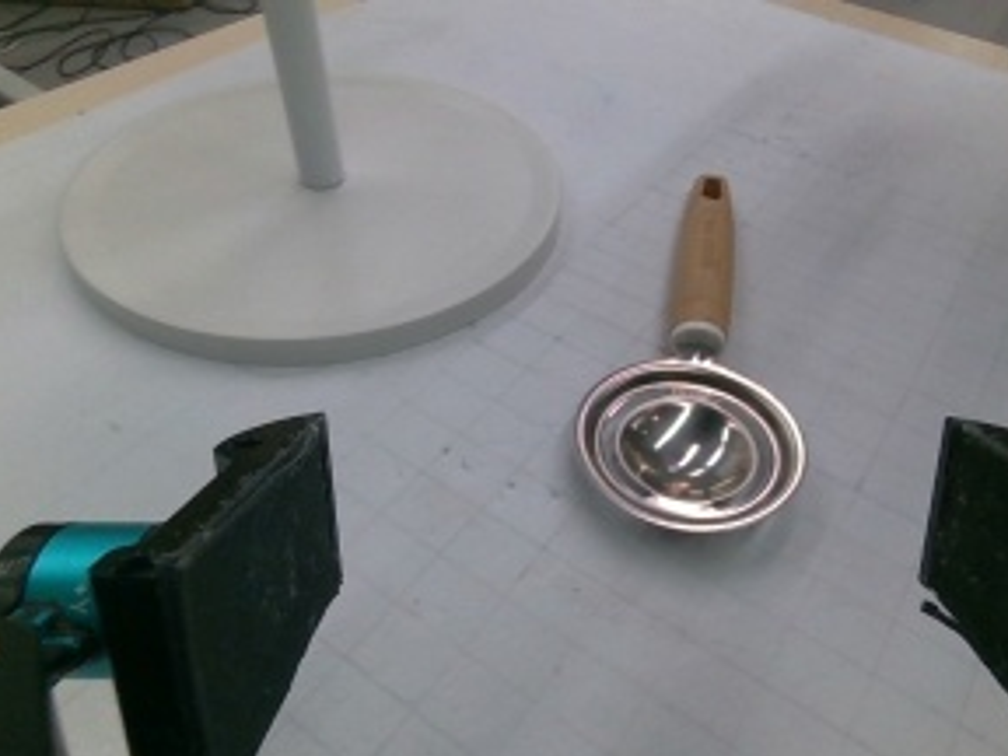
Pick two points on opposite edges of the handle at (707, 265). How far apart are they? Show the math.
Physical size ≈ 2.2 cm
Endpoints: (677, 263), (733, 268)
Size in the image = √((733 − 677)² + (268 − 263)²) = 56 px
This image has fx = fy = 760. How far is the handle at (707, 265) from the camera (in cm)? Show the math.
Distance = focal length × physical size ÷ size in the image = 760 × 2.2 ÷ 56 = 29.9 cm
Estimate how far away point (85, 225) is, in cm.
30.1
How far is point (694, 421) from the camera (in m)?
0.250
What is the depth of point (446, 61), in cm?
44.2
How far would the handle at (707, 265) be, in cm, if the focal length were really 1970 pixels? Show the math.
Distance = focal length × physical size ÷ size in the image = 1970 × 2.2 ÷ 56 = 77.4 cm
